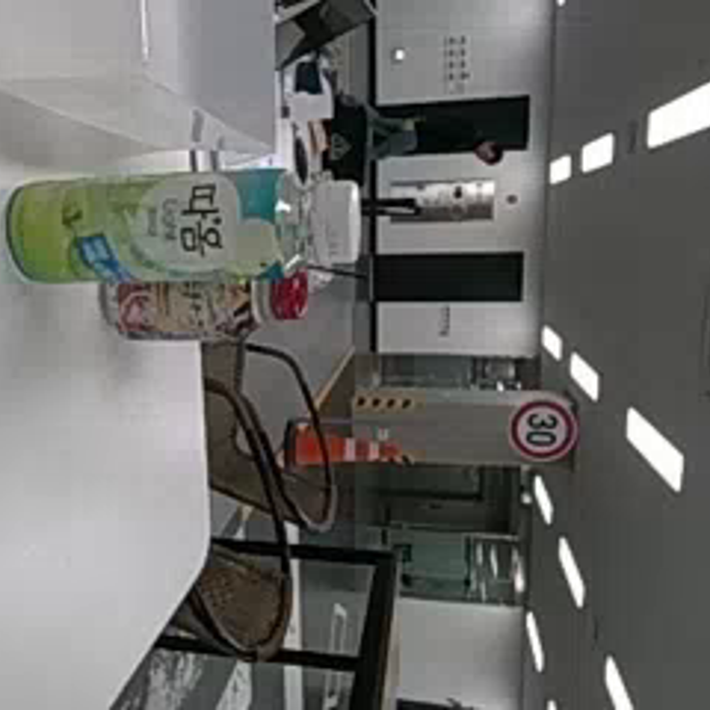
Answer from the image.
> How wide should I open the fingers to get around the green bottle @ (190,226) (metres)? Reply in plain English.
My estimate is 0.052 m.
